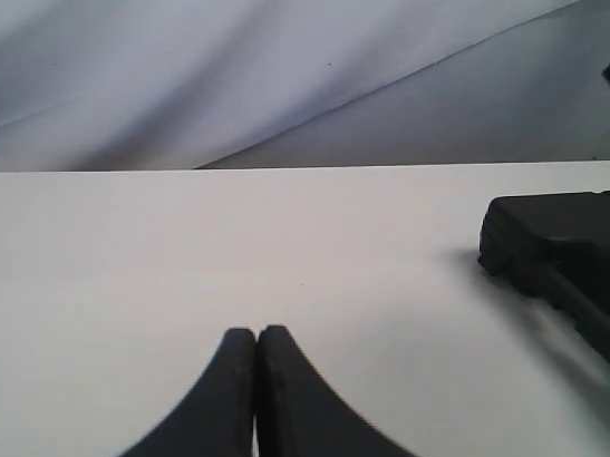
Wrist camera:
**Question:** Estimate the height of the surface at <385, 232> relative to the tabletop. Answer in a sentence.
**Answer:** Relative to the tabletop, the height of the surface at <385, 232> is 0 mm.

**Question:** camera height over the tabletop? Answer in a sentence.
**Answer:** The lens's height over the tabletop is 278 mm.

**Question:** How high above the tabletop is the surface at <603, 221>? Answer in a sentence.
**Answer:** The surface at <603, 221> is 62 mm above the tabletop.

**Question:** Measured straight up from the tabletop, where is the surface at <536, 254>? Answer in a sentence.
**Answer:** The surface at <536, 254> is 47 mm above the tabletop.

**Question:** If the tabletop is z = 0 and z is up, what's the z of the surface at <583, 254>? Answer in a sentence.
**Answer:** Measured up from the tabletop, the surface at <583, 254> is at 51 mm.

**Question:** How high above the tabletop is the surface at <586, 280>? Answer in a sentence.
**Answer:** The surface at <586, 280> is 35 mm above the tabletop.

